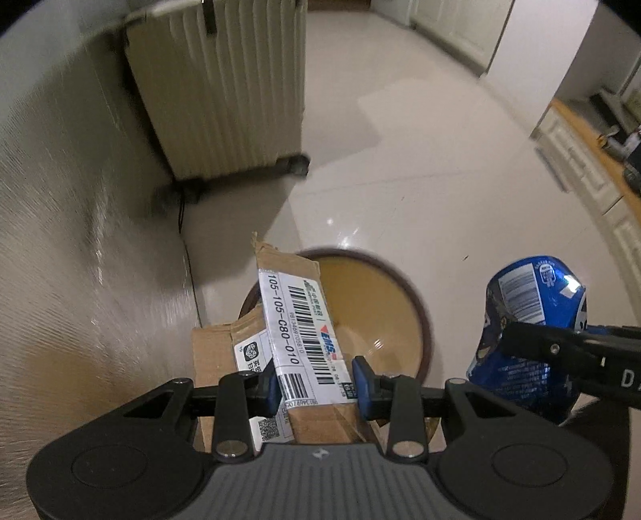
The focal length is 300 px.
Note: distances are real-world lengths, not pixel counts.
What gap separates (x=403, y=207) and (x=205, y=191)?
543 mm

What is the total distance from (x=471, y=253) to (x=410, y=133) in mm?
486

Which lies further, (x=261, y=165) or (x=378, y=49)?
(x=378, y=49)

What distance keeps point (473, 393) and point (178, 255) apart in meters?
0.632

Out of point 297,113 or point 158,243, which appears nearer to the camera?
point 158,243

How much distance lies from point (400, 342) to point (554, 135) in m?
1.244

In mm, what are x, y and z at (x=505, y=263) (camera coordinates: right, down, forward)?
(517, -83, 718)

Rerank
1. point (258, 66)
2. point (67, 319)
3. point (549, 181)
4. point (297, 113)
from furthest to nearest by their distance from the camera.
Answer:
point (549, 181) > point (297, 113) > point (258, 66) > point (67, 319)

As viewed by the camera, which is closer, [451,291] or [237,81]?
[237,81]

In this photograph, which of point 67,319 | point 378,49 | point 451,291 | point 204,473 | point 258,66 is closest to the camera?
point 204,473

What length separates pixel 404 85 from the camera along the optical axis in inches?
41.02

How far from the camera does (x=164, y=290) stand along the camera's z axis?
0.470 metres

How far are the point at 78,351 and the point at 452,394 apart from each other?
0.929ft

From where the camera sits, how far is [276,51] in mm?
431

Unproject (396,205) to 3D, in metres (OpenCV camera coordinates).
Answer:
(0.205, -0.235, 0.765)

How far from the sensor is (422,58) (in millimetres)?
1206

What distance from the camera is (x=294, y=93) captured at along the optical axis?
1.768 feet

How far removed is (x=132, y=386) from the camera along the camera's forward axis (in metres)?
0.279

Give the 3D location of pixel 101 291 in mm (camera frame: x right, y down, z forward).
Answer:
(-241, -2, 267)

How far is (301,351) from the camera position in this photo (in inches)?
5.01

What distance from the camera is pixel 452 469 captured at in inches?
2.04

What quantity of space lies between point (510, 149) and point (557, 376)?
47.60 inches

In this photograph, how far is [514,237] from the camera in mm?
753
